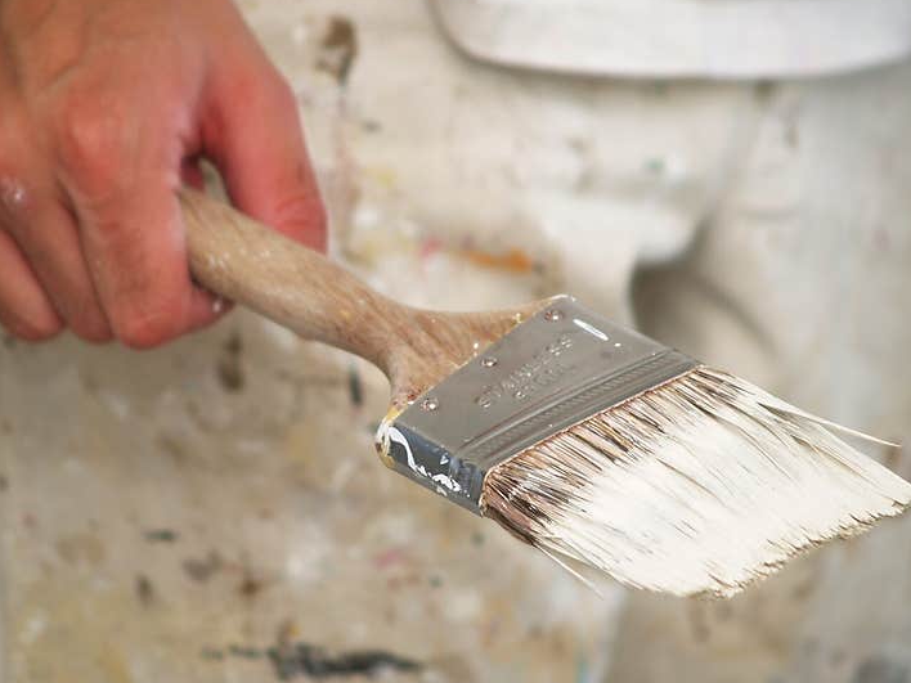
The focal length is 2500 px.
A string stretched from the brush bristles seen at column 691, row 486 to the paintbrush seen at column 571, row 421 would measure 34 mm.
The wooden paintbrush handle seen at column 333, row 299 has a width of 21 mm.
